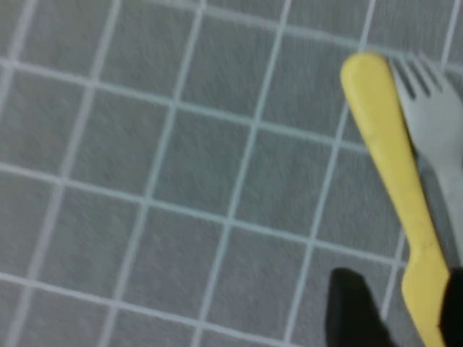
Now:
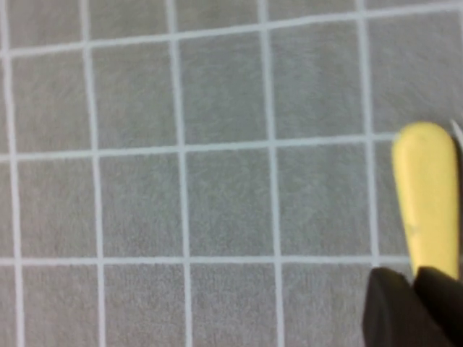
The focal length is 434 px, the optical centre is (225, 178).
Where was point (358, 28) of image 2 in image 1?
out of view
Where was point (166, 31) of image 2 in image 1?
out of view
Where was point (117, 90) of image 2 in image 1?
out of view
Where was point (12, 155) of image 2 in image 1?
out of view
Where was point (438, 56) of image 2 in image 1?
out of view
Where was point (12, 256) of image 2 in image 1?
out of view
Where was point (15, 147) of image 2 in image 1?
out of view
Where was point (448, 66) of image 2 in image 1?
out of view
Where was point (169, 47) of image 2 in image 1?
out of view
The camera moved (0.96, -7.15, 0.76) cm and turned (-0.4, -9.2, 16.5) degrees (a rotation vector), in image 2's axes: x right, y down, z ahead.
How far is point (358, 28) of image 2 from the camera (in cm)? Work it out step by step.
In image 1: out of view, so can't triangulate
Depth ≈ 17.5 cm
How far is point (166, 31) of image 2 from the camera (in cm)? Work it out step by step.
In image 1: out of view, so can't triangulate
Depth ≈ 18.7 cm
